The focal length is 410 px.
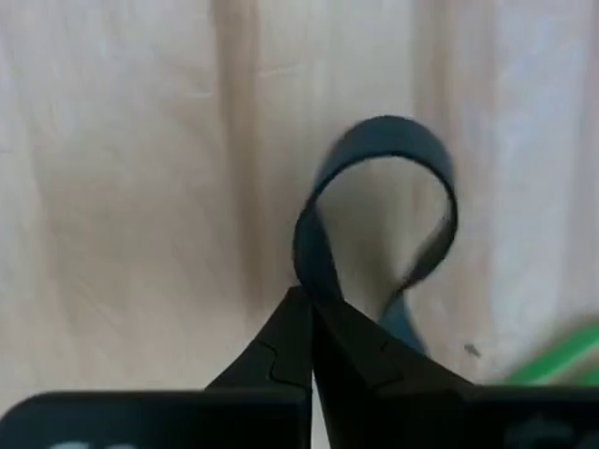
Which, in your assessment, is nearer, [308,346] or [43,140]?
[308,346]

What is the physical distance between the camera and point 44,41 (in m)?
0.088

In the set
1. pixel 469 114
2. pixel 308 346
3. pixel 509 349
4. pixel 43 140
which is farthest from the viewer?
pixel 509 349

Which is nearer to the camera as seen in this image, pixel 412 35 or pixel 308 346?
pixel 308 346

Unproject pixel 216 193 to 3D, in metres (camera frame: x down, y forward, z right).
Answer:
(-0.008, 0.104, -0.022)

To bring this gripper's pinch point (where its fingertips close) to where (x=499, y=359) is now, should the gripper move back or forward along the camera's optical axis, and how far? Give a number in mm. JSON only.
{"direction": "forward", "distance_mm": 25}

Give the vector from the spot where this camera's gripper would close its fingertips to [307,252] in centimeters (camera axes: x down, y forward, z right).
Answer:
(-1.2, 0.3, 0.1)

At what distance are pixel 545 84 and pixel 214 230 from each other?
3.87 inches

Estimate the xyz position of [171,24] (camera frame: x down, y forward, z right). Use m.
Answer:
(-0.047, 0.092, -0.030)

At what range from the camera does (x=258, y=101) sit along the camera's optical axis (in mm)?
101

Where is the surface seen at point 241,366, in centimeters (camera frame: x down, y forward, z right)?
(2.3, 6.4, -0.9)

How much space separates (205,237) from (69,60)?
53 millimetres

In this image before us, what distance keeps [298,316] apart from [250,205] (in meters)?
0.035

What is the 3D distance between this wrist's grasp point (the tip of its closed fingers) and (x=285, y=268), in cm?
1.0

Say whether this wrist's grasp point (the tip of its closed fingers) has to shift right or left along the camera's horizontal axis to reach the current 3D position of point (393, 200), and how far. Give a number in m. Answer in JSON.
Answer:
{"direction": "right", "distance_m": 0.024}

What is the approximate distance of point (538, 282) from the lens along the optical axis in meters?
0.131

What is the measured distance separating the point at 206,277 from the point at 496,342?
94mm

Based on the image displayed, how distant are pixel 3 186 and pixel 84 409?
0.276ft

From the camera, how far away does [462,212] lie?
0.119 metres

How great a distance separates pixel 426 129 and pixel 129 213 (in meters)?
0.081

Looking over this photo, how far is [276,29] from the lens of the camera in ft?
0.319

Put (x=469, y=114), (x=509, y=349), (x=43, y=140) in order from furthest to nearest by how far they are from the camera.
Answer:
(x=509, y=349) > (x=469, y=114) > (x=43, y=140)

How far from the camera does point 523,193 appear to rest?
0.122 m

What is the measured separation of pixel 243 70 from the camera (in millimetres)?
98

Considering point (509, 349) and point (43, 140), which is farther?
point (509, 349)

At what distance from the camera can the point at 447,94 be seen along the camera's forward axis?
0.110 metres

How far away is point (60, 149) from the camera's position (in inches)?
3.68
